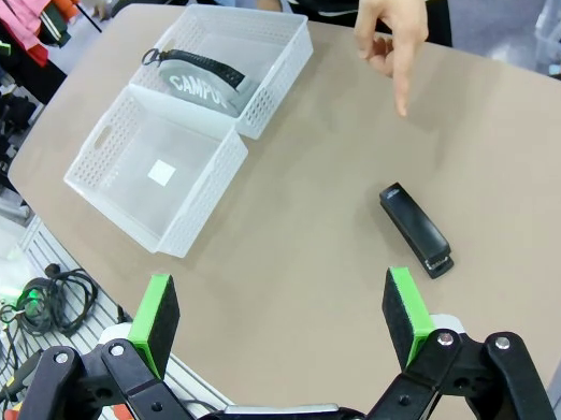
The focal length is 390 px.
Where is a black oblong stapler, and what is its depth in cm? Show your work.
Position in the image: (430, 247)
Edges: (404, 238), (430, 220)
Apparent span = √((430 - 404)² + (238 - 220)²) = 32 px
True span ≈ 3.4 cm
Depth = focal length · true span / apparent span = 390 · 3.4 / 32 = 41.4 cm
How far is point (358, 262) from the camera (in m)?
0.465
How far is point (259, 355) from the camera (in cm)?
45.5
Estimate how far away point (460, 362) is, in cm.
8.6
